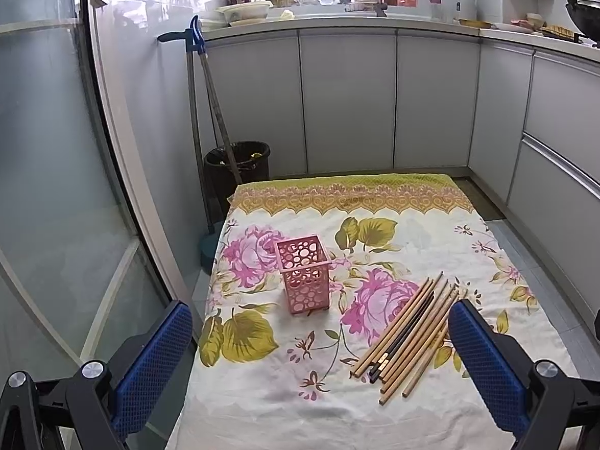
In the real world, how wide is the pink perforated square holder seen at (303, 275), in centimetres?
7.0 centimetres.

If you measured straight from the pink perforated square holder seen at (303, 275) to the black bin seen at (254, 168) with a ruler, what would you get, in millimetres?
720 millimetres.

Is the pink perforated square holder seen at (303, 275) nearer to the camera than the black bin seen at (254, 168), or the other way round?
The pink perforated square holder.

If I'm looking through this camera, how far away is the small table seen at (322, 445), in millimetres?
312 millimetres.

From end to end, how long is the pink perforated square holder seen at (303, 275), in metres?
0.124 metres.

